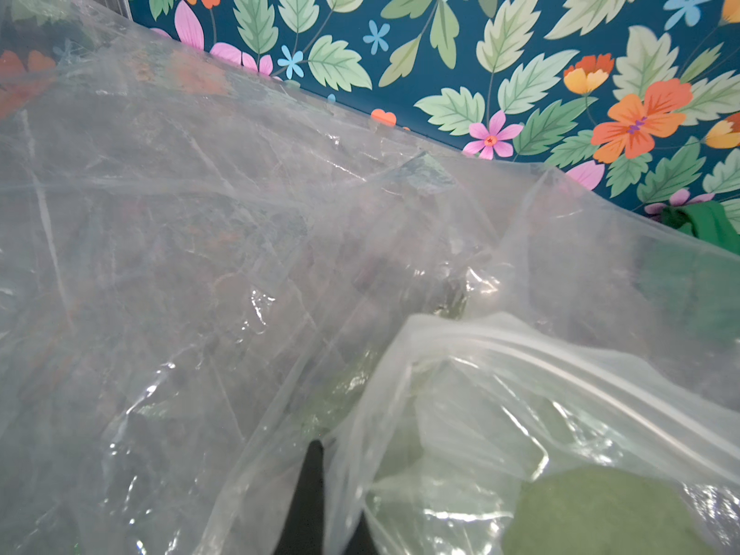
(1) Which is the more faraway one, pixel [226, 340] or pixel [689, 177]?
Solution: pixel [689, 177]
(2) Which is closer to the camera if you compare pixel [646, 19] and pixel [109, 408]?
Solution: pixel [109, 408]
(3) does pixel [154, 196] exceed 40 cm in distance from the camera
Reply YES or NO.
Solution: NO
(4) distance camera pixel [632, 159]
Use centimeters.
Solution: approx. 38.4 cm
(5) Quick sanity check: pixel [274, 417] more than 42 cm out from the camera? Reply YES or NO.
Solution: NO
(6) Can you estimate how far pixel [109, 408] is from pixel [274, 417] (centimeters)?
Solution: approx. 9.1 cm
